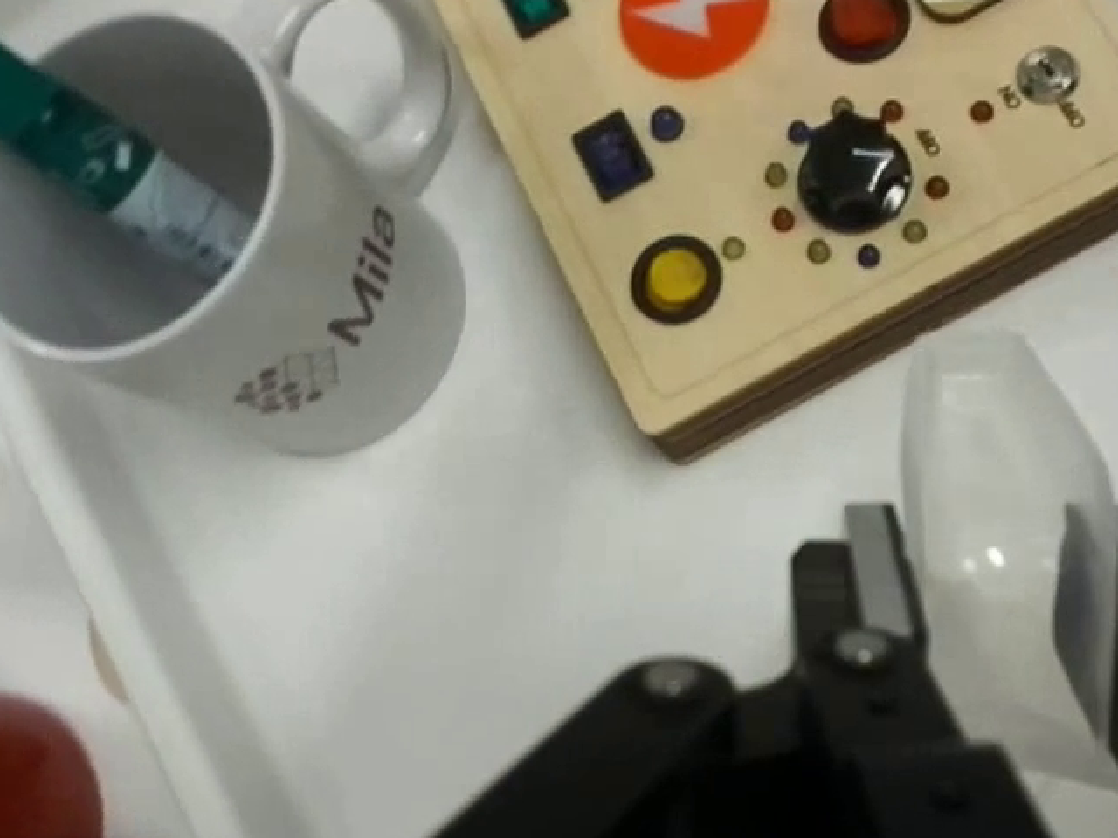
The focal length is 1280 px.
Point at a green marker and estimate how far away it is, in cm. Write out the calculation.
Pixel: (105, 163)
Endpoints: (41, 171), (90, 101)
Size in pixels = √((90 − 41)² + (171 − 101)²) = 85 px
True size ≈ 1.9 cm
Distance = focal length × true size / size in pixels = 1280 × 1.9 / 85 = 28.6 cm
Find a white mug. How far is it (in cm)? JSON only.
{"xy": [299, 350], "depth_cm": 29.4}
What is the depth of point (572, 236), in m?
0.325
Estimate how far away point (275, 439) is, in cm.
33.0
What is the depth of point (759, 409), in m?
0.322
